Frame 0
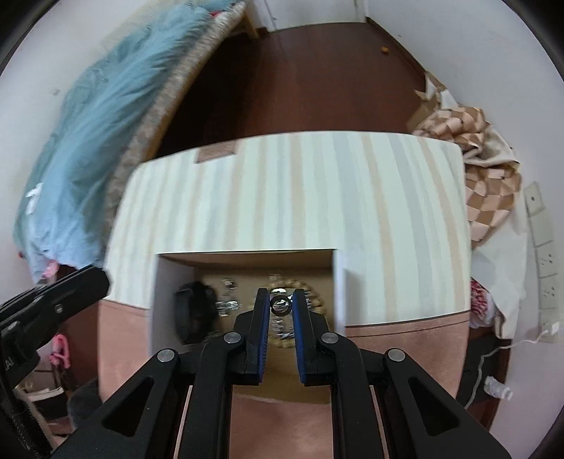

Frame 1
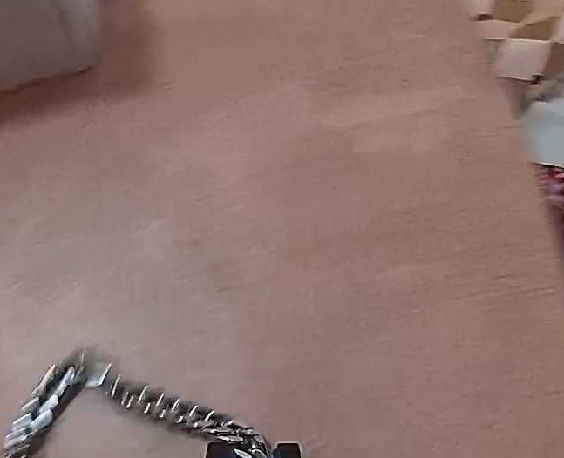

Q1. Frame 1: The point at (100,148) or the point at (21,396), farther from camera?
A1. the point at (100,148)

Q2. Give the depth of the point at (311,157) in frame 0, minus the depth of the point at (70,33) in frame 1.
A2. 3.9 inches

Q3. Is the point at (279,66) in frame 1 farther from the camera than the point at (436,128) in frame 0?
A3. nope

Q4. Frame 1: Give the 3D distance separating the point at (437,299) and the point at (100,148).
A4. ~4.5 inches

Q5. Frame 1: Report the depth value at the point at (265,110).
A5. ~6.9 inches

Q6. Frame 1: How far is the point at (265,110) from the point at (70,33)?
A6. ~2.8 inches

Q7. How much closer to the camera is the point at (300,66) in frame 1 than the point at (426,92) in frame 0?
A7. 12.5 inches

